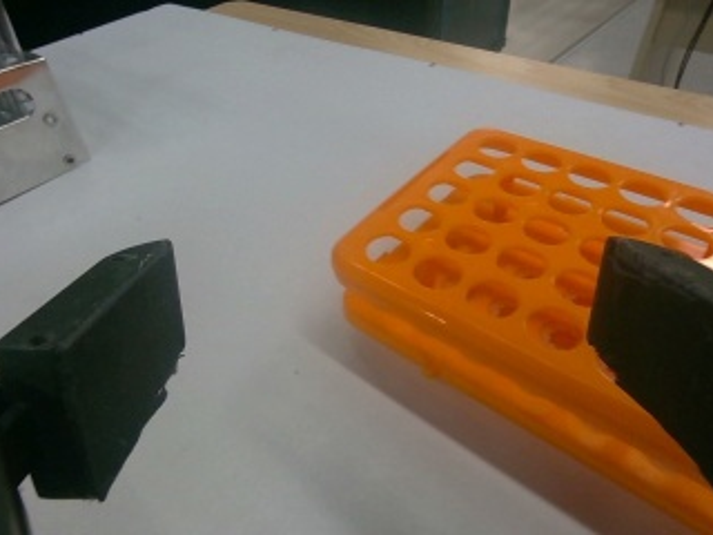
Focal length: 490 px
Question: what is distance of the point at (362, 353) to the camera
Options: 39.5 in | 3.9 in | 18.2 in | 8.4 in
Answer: 8.4 in

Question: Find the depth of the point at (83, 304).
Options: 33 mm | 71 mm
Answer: 71 mm

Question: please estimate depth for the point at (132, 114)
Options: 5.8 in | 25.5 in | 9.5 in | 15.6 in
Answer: 15.6 in

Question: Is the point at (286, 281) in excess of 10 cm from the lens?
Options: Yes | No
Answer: Yes

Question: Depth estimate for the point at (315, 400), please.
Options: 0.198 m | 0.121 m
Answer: 0.198 m

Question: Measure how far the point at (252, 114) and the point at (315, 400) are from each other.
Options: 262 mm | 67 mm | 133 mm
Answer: 262 mm

